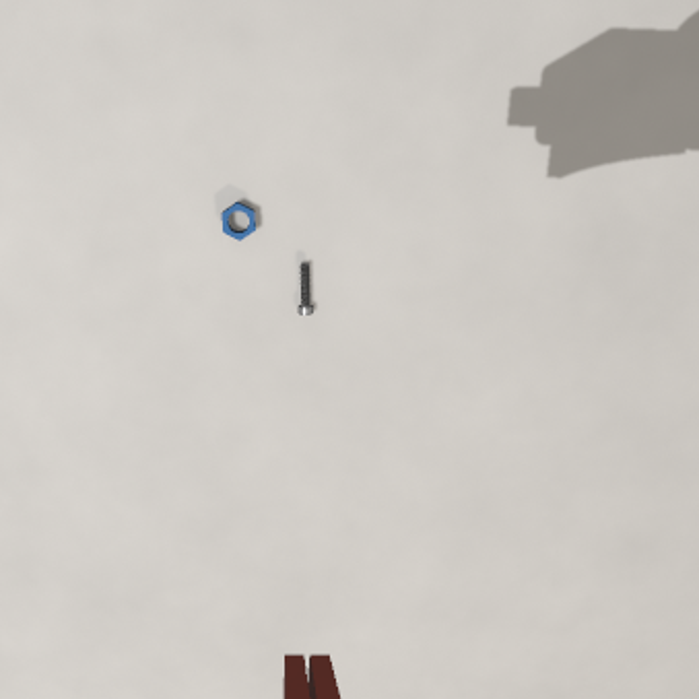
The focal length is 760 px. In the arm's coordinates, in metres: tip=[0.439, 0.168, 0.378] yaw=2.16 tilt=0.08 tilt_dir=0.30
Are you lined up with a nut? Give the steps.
Nut: at (231, 231)
Where the gripper would land: (275, 268)
Error right in the picture ≈ -0.022 m
Error up in the picture ≈ 0.019 m
Picture right, in the arm's axes = (cos(yaw), sin(yaw)) = (cos(2.16), sin(2.16)) = (-0.556, 0.831)
Picture up, in the arm's axes = (-sin(yaw), cos(yaw)) = (-0.831, -0.556)
Move = error right × picture right + error up × picture up = -0.022 × (-0.556, 0.831) + 0.019 × (-0.831, -0.556) = (-0.004, -0.029) m
Goal = tip + move = (0.439, 0.168) + (-0.004, -0.029) = (0.435, 0.139) m
Distance to move = √((-0.004)² + (-0.029)²) = 0.029 m
Lined up (within 0.02 m)? 0.029 ≥ 0.02, so no
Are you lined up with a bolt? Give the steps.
Bolt: at (306, 291)
Where the gripper would land: (275, 268)
Error right in the picture ≈ 0.016 m
Error up in the picture ≈ -0.011 m
Picture right, in the arm's axes = (cos(yaw), sin(yaw)) = (cos(2.16), sin(2.16)) = (-0.556, 0.831)
Picture up, in the arm's axes = (-sin(yaw), cos(yaw)) = (-0.831, -0.556)
Move = error right × picture right + error up × picture up = 0.016 × (-0.556, 0.831) + (-0.011) × (-0.831, -0.556) = (0.000, 0.019) m
Goal = tip + move = (0.439, 0.168) + (0.000, 0.019) = (0.439, 0.187) m
Distance to move = √(0.000² + 0.019²) = 0.019 m
Lined up (within 0.02 m)? 0.019 < 0.02, so yes
